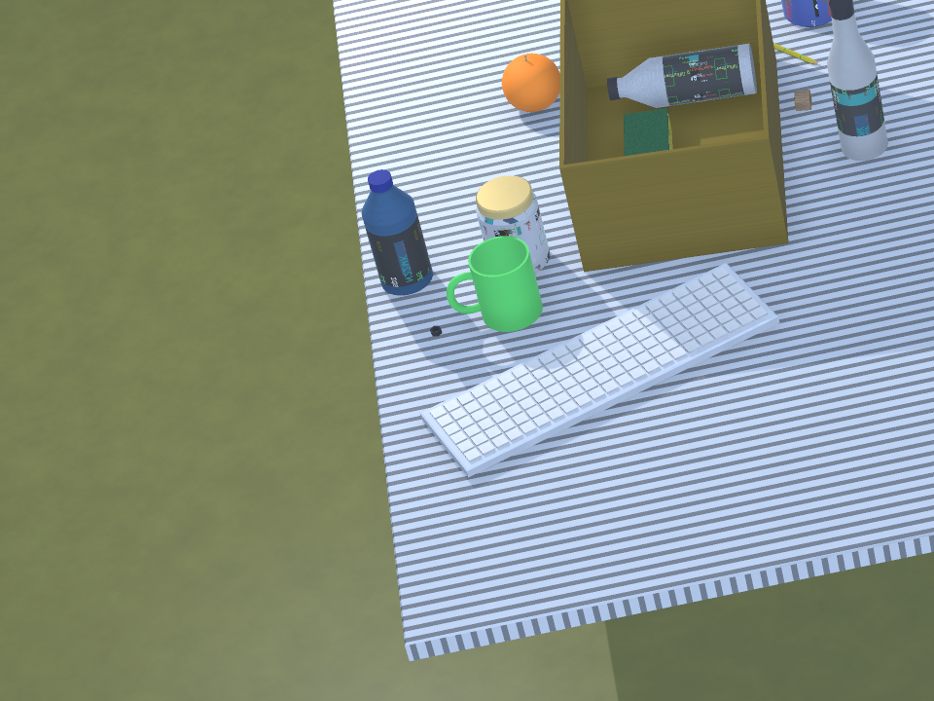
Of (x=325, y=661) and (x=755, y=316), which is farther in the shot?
(x=325, y=661)

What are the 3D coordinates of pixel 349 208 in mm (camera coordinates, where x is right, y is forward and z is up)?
(-189, 6095, 229)

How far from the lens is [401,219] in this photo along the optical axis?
471.8 cm

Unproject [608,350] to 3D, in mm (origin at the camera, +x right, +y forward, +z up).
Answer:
(173, 4611, 1)

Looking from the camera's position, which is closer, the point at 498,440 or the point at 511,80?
the point at 498,440

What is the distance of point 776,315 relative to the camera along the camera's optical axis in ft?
15.093

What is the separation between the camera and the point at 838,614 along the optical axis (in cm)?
520.4

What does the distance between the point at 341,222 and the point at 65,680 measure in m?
1.018

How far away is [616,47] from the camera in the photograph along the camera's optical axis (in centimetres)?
498.7

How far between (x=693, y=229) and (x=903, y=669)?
2.526 feet

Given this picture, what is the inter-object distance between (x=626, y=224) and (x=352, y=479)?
103.9cm

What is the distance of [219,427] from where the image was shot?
226.65 inches

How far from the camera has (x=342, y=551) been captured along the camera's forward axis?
5.498 meters

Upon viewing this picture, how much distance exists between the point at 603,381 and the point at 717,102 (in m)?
0.553

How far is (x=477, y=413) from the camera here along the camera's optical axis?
4.571 meters

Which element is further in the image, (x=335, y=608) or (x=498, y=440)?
(x=335, y=608)

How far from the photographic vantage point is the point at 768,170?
4.642m
